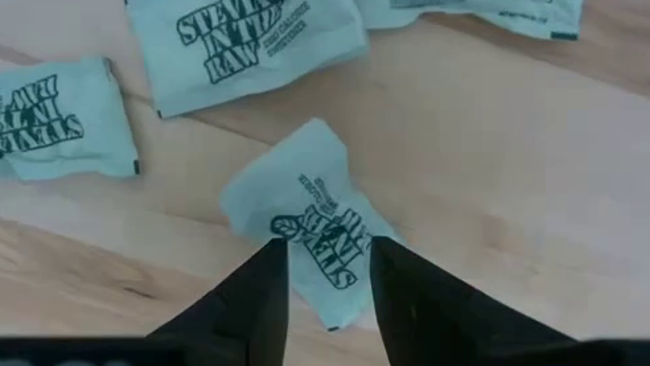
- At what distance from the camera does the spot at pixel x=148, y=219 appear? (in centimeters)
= 12.1
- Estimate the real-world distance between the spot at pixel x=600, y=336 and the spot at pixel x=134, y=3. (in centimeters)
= 16.6
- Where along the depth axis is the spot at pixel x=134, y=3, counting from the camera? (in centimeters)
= 10.8
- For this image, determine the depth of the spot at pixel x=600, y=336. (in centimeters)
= 13.5
